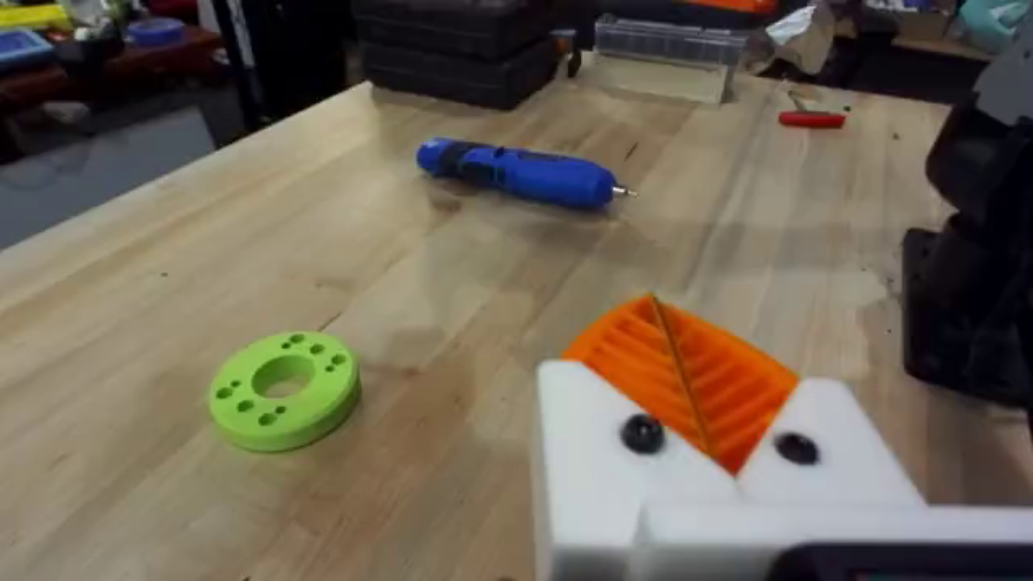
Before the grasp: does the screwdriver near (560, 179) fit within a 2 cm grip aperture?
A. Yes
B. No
B. No
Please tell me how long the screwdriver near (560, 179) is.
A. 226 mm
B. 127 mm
A. 226 mm
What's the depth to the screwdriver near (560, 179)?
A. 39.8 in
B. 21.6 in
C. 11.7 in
B. 21.6 in
